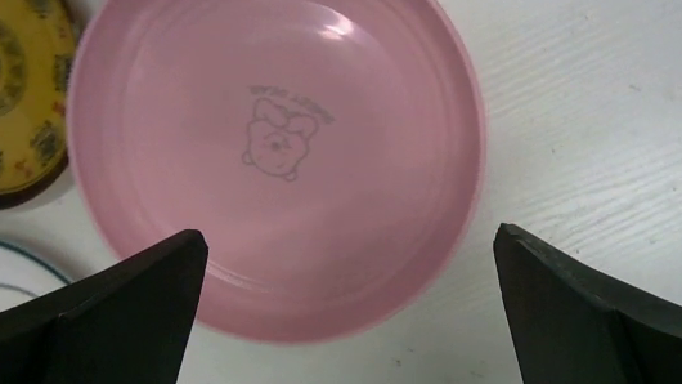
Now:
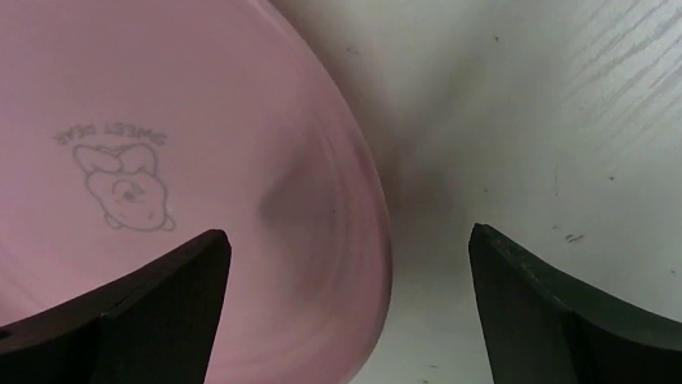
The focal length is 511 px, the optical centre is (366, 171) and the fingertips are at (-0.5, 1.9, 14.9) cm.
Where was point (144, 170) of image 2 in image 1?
[300, 134]
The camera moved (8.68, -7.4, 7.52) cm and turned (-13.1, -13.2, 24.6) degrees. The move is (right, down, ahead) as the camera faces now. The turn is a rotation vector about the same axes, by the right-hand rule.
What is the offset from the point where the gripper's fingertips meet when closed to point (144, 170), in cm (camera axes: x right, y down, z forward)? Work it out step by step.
In image 1: (300, 134)
Lens distortion: small
Corrected for the turn = (300, 134) rotated by (13.1, 13.2, -24.6) degrees = (380, 23)
Parallax in x = 380 - 144 = 236 px
Pixels from centre = 380 - 366 = 14 px
Depth = (focal length * move right - pixels from centre * move ahead) / parallax = (511 * 8.68 - 14 * 7.52) / 236 = (4435.48 - 105.28) / 236 = 4330.2 / 236 = 18.3 cm
Right of the camera = (x - centre x) * depth / focal length = (144 - 366) * 18.3 / 511 = -8.0 cm
Down from the camera = (y - centre y) * depth / focal length = (170 - 171) * 18.3 / 511 = 0.0 cm
From the fingertips = (right, down, depth) - fingertips = (-8.0, 0.0, 18.3) - (-0.5, 1.9, 14.9) = (-7.5, -1.9, 3.4) cm
Between the fingers? no
